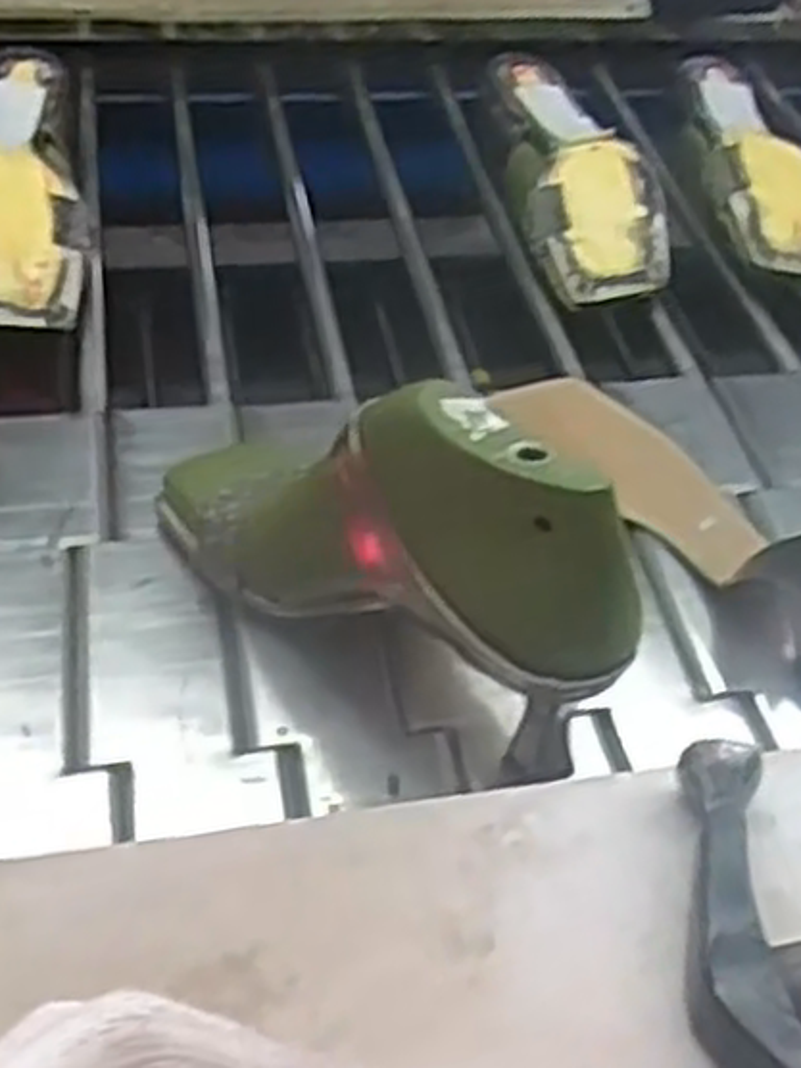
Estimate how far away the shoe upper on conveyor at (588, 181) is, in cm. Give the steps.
Opposite edges: (521, 53), (576, 310)
Actual size ~ 16.3 cm
Apparent size = sqrt((576 - 521)**2 + (310 - 53)**2) = 263 px
Focal length ~ 1380 px
Distance = focal length * actual size / apparent size = 1380 * 16.3 / 263 = 85.5 cm
